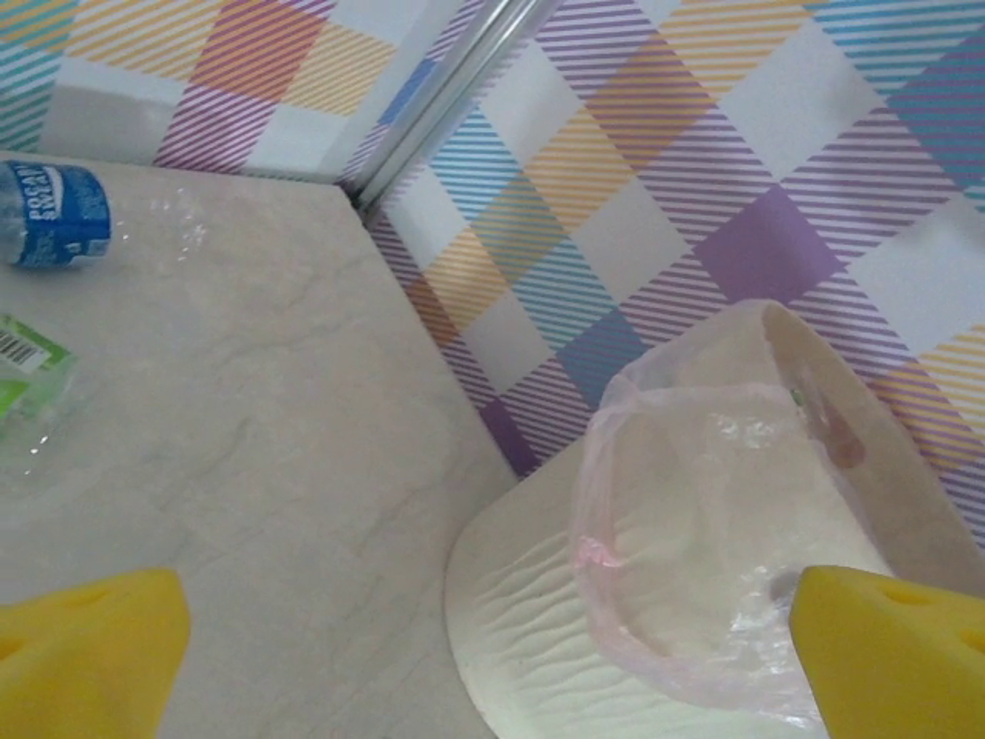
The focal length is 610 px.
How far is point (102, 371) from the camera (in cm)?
38.5
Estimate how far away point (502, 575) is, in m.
0.411
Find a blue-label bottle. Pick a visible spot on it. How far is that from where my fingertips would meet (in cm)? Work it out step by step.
Where the fingertips would meet: pixel (488, 600), depth ~ 9.3 cm
Blue-label bottle: pixel (53, 216), depth ~ 35.7 cm
Forward = object depth - fingertip depth = 35.7 - 9.3 = 26.4 cm
Right of the fingertips ~ -25.8 cm
Down from the fingertips ~ -12.8 cm
Distance = sqrt(forward**2 + right**2 + down**2) = sqrt(26.4**2 + (-25.8)**2 + (-12.8)**2) = 39.1 cm
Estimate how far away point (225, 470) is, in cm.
40.5
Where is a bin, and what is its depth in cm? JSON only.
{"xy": [539, 631], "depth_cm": 37.0}
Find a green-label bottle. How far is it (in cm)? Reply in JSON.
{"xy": [28, 379], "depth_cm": 29.8}
